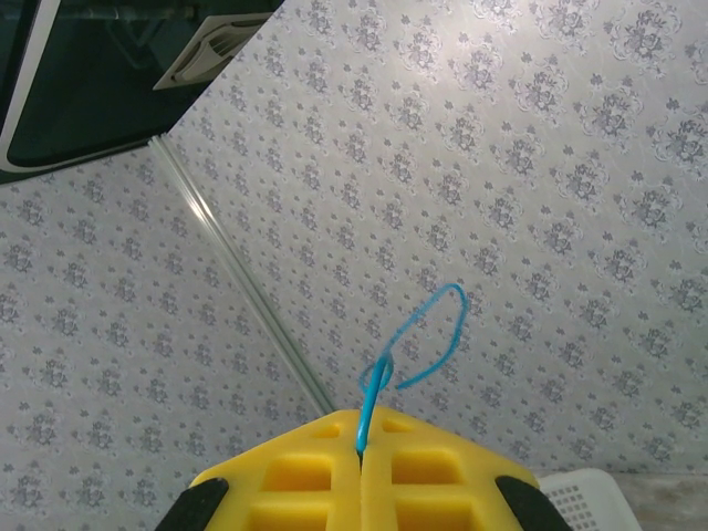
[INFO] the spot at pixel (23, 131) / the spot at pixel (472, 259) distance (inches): 144.8
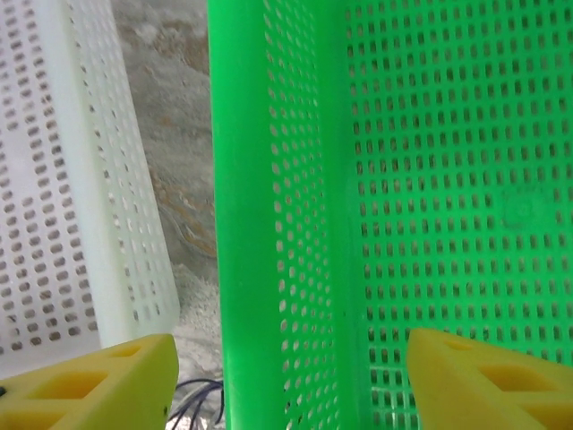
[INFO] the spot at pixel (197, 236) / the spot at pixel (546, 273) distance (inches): 7.7
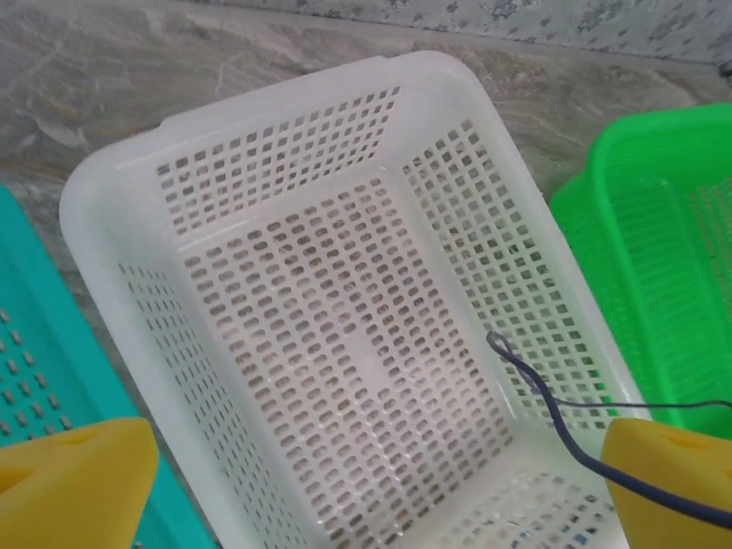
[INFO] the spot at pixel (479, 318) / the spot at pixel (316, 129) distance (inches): 7.9
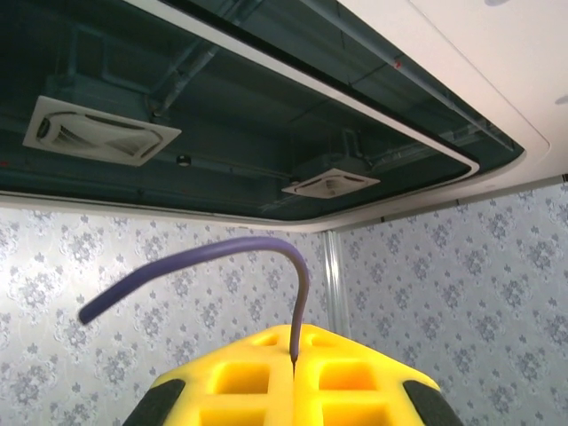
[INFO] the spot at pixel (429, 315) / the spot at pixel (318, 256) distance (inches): 12.2
